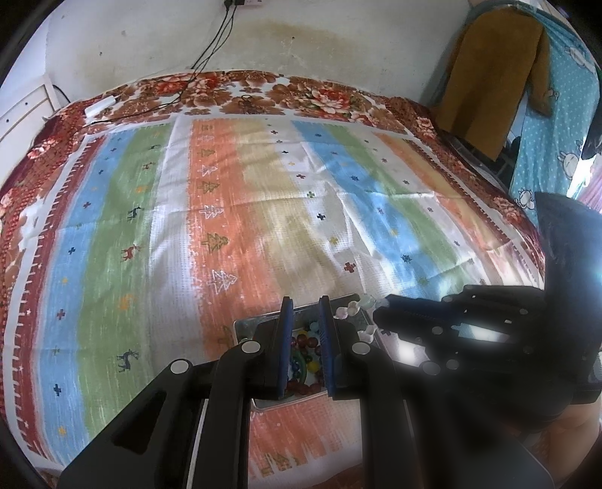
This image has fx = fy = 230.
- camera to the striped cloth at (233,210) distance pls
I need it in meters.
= 0.383
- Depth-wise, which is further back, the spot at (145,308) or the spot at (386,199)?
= spot at (386,199)
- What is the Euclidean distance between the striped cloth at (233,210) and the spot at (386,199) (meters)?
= 0.342
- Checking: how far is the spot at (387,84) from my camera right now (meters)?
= 0.966
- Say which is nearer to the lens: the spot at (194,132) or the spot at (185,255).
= spot at (185,255)
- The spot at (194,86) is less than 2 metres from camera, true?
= yep
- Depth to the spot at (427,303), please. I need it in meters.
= 0.140
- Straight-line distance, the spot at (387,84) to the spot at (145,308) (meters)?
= 1.374
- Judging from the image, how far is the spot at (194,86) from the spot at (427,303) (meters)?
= 1.019
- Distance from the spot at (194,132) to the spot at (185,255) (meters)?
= 0.405
